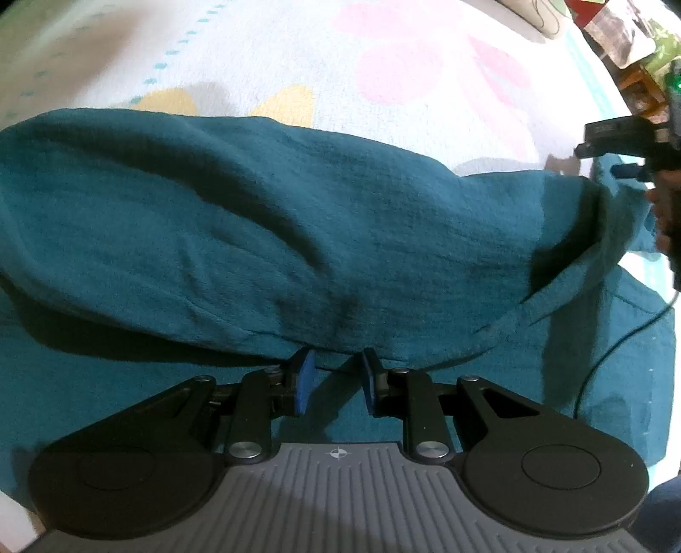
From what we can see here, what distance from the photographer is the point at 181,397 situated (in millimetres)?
81

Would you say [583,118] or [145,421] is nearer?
[145,421]

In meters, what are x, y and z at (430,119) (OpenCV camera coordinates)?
(0.072, -0.128, 0.216)

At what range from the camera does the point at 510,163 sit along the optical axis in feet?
0.74

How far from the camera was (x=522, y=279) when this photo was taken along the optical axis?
15.3 centimetres

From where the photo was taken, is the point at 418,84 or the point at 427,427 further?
the point at 418,84

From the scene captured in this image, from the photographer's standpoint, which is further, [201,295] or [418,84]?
[418,84]

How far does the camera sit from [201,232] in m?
0.13

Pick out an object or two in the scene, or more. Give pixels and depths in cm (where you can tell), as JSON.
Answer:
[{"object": "bed", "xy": [264, 51], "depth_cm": 20.0}, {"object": "thin black cable", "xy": [617, 343]}, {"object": "pants", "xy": [255, 221], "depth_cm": 13.0}]

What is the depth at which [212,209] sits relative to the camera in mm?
130

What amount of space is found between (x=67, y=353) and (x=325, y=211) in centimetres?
15.8

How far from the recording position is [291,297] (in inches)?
5.35

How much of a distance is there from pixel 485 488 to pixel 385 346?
0.324 ft

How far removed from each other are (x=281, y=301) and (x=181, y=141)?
3.39 inches

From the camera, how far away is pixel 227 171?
12.3 cm

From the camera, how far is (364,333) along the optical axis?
142 millimetres

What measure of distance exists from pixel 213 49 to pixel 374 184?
19.5cm

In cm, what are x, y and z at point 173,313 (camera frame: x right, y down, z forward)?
(-7.1, 1.2, 12.6)
